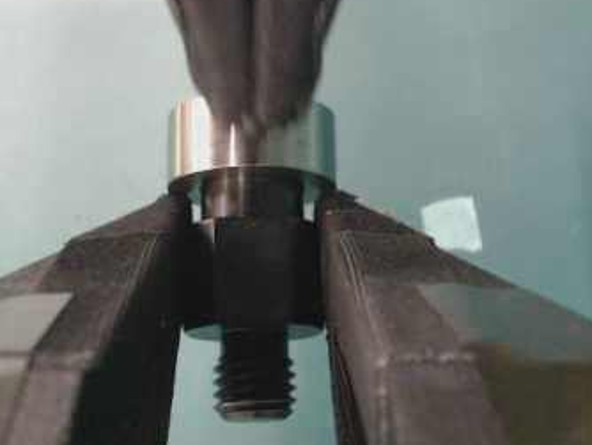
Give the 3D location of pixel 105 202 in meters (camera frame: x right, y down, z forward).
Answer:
(-0.044, -0.005, 0.266)

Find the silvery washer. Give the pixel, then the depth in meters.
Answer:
[249, 142], 0.154 meters

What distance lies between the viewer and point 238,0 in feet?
0.418

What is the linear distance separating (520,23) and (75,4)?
0.369 feet

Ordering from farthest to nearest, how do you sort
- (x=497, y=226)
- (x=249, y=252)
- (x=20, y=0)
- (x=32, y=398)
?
1. (x=20, y=0)
2. (x=497, y=226)
3. (x=249, y=252)
4. (x=32, y=398)

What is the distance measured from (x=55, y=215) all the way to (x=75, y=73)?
0.040 meters

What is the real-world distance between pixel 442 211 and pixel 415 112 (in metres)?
0.027

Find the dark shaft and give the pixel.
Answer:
(252, 279)

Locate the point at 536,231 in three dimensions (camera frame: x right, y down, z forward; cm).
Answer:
(5.2, 0.2, 24.9)

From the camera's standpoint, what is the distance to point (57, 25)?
29.2cm

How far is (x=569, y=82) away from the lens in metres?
0.265

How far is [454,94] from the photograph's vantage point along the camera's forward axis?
0.878ft

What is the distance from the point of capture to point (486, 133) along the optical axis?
26.2 cm

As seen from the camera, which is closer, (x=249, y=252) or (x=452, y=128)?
(x=249, y=252)

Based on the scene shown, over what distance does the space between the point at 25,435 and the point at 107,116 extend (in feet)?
0.697

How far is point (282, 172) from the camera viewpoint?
6.06 inches

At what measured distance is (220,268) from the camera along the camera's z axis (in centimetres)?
15.1

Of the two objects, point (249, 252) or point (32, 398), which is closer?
point (32, 398)

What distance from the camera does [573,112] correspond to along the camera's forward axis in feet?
0.857
